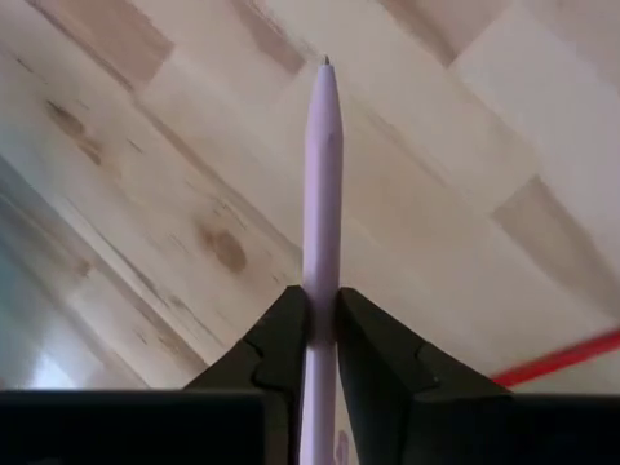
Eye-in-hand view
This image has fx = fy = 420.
[INFO] sensor-to-surface at 249,98 distance: 23 cm
[INFO] range to the surface at 269,177: 24 cm
[INFO] depth to the surface at 537,177: 22 cm
[INFO] deeper object, the surface at 145,233 vs the pale salmon pencil seen at 323,206: the surface at 145,233
[INFO] the surface at 609,98 depth from viewpoint: 21 cm
[INFO] d(the pale salmon pencil seen at 323,206, the surface at 186,66): 18 cm
[INFO] depth of the surface at 186,66: 24 cm
[INFO] the surface at 517,199 depth: 22 cm
